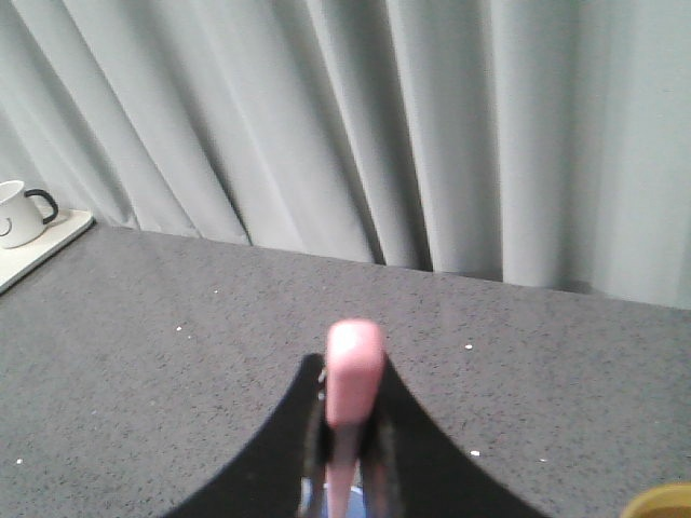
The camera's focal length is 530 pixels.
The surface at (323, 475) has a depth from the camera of 9.2 centimetres.
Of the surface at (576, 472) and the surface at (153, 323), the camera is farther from the surface at (153, 323).
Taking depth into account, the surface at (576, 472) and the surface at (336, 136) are 39.4 centimetres apart.
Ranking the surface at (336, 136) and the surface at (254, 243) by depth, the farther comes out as the surface at (254, 243).
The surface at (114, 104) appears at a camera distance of 70.4 centimetres.
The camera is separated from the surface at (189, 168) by 70.4 centimetres.
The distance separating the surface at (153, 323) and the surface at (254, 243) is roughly 17.9 centimetres.
